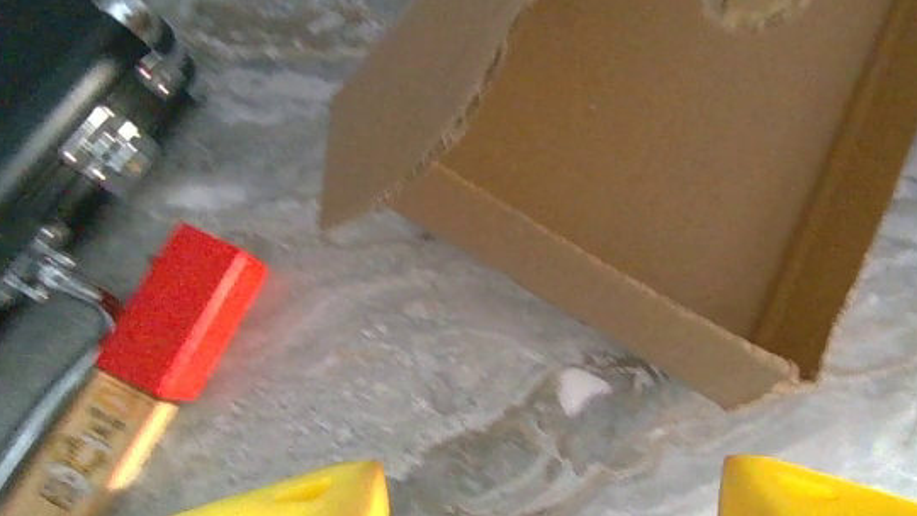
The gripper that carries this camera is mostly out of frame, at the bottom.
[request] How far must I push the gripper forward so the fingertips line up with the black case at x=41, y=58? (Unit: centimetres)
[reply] Roughly 16.3cm
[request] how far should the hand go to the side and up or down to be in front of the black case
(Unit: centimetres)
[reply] Left 17.6cm; up 3.2cm
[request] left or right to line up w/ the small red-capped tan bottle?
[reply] Left
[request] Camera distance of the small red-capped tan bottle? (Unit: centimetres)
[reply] Roughly 24.0cm
